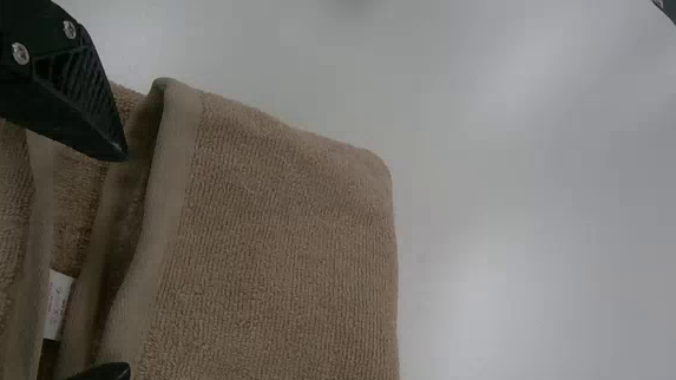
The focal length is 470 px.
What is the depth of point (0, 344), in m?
0.18
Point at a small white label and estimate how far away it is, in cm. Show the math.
Position in the image: (58, 302)
Endpoints: (54, 340), (61, 273)
Span in pixels = √((61 − 54)² + (340 − 273)²) = 67 px
True span ≈ 2.9 cm
Distance from the camera = focal length × true span / span in pixels = 470 × 2.9 / 67 = 20.3 cm
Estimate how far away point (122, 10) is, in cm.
29.2
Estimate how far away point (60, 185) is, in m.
0.21
